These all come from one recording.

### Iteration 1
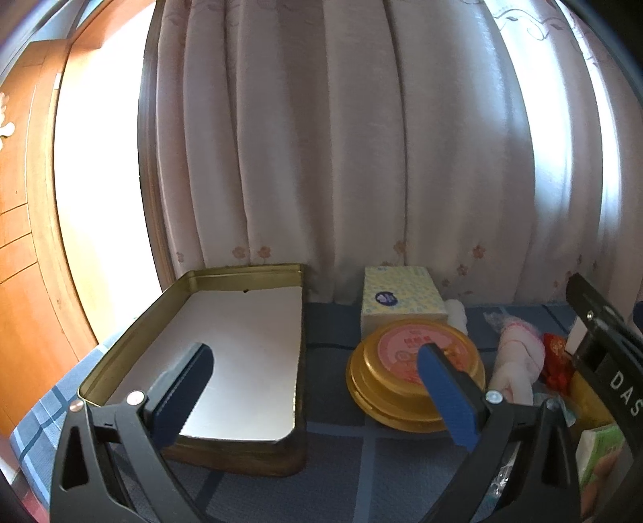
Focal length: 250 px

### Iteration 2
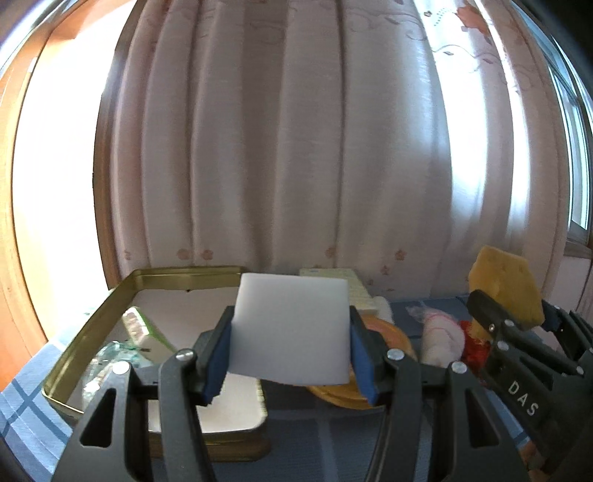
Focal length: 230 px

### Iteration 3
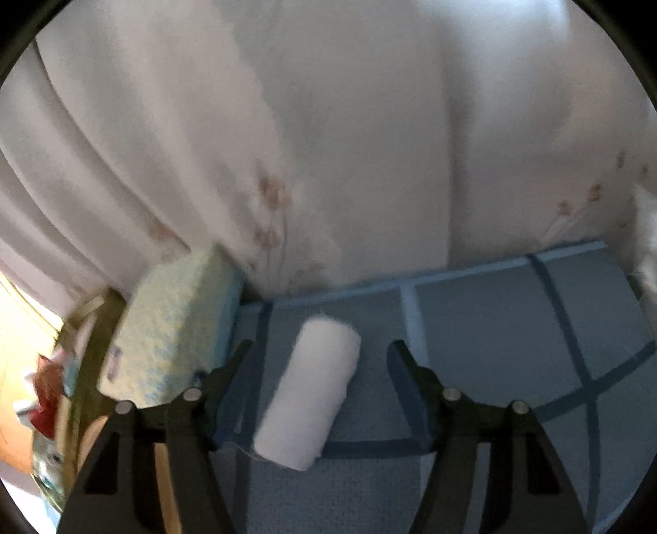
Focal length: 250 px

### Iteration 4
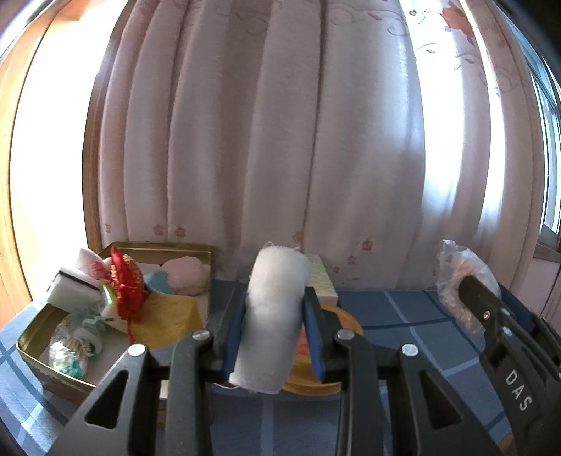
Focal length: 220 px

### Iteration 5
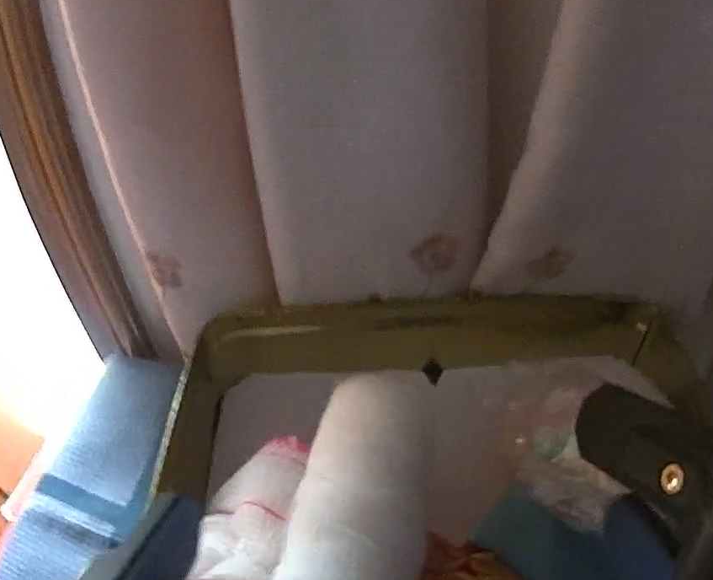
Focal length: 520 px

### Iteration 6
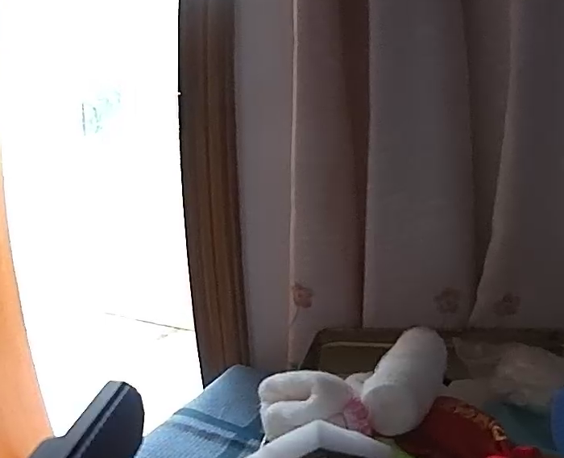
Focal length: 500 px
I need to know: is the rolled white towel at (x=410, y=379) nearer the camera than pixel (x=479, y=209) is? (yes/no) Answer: yes
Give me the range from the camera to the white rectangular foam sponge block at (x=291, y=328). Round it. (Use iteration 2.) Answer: I'd estimate 9 centimeters.
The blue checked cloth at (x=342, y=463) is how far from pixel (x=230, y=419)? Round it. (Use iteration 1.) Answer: Roughly 10 centimeters in a straight line.
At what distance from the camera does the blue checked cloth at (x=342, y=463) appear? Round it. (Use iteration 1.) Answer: About 14 centimeters.
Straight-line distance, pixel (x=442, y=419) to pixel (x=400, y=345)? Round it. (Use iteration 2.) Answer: Estimated: 15 centimeters.
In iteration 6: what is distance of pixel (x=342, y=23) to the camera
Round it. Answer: 32 centimeters.
